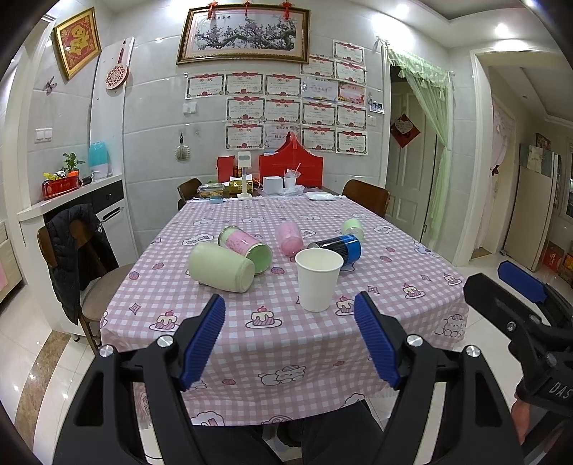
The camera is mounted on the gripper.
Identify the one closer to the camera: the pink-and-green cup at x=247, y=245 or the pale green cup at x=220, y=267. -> The pale green cup is nearer.
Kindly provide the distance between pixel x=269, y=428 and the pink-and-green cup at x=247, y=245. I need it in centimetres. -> Estimated: 38.5 cm.
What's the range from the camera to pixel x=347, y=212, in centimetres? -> Its depth is about 89.6 cm.
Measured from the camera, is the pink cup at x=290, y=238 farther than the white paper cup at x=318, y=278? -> Yes
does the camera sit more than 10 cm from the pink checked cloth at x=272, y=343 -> Yes
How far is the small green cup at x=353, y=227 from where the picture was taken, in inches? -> Approximately 23.4 in.
